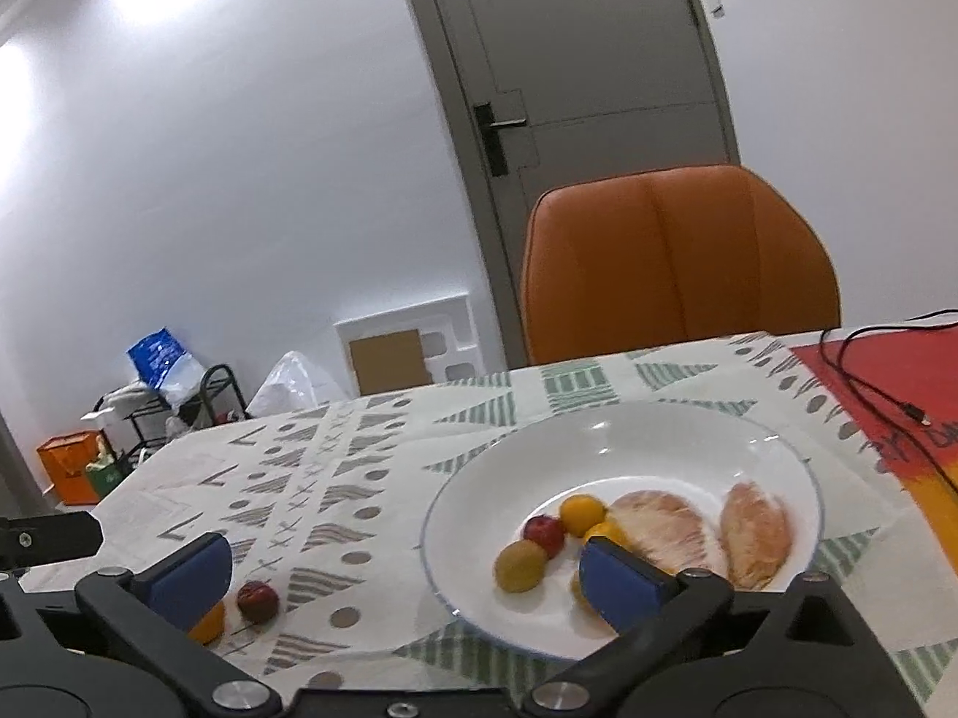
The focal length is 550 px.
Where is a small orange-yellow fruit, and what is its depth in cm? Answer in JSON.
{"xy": [582, 511], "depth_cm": 27.8}
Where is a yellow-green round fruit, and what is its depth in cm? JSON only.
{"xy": [519, 568], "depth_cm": 25.6}
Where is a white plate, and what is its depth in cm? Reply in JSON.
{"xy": [459, 511], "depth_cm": 30.3}
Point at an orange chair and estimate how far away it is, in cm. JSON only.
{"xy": [680, 262], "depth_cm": 68.7}
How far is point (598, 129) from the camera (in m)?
1.411
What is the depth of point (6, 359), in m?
2.241
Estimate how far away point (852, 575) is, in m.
0.188
